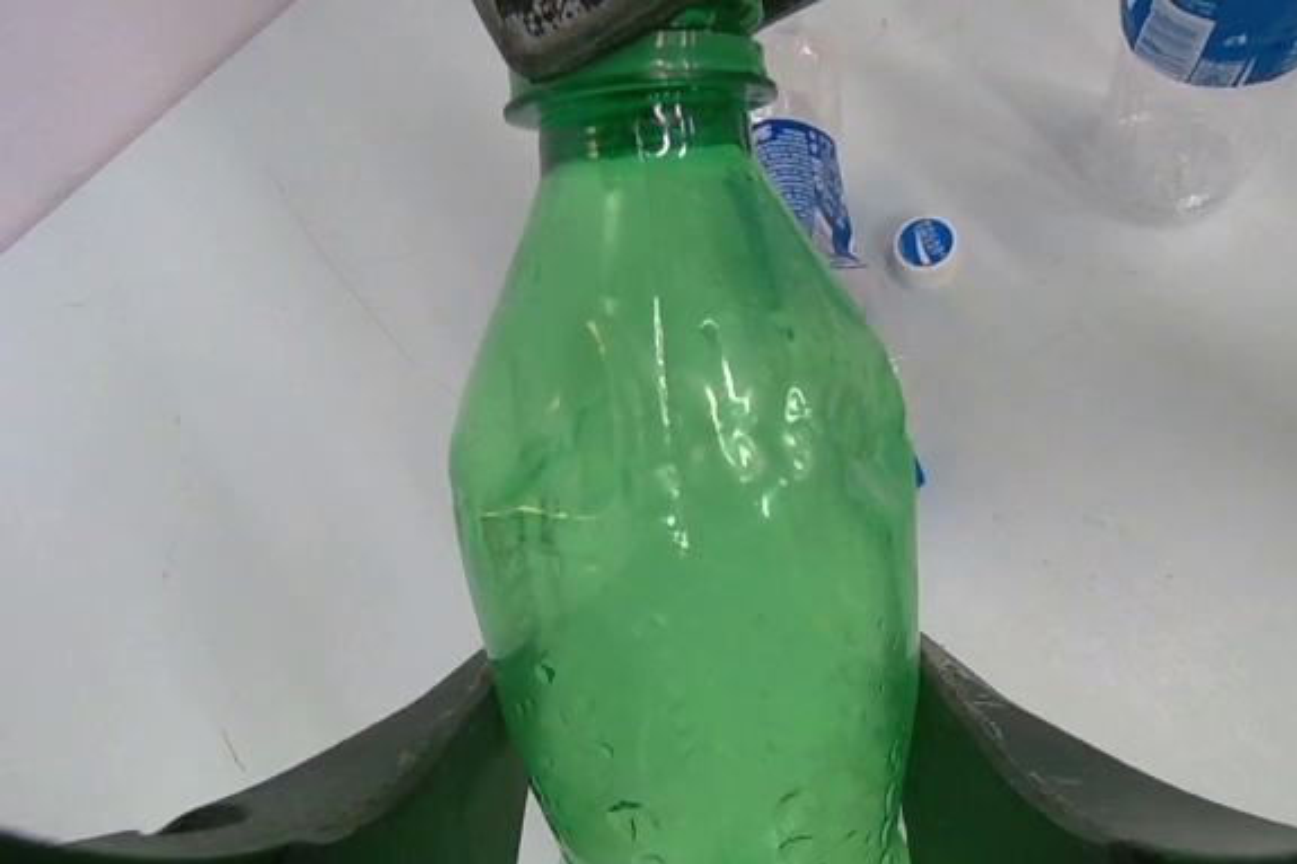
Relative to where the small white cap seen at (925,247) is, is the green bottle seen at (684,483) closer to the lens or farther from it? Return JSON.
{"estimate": "closer"}
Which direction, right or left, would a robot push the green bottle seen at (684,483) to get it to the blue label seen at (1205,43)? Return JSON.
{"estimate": "right"}
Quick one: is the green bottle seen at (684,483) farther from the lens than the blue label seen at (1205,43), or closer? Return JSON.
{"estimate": "closer"}
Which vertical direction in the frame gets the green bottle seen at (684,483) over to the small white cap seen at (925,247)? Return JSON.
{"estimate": "up"}
